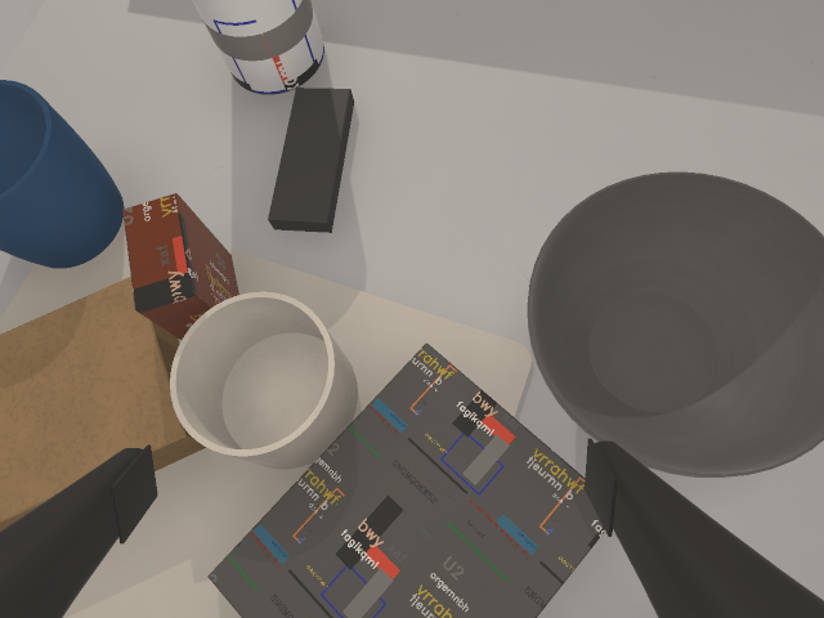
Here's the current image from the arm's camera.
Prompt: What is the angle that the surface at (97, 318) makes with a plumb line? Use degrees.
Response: 90

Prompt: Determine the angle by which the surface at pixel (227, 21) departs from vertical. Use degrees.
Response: 0

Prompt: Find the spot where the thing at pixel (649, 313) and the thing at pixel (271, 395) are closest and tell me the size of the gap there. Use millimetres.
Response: 87

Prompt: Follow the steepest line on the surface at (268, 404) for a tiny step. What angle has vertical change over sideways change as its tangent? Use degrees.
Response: 0

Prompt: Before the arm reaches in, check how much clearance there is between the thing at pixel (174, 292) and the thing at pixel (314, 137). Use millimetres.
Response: 29

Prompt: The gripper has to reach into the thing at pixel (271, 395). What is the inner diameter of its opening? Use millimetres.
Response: 71

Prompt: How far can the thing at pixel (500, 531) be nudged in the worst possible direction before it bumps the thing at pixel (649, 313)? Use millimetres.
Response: 17

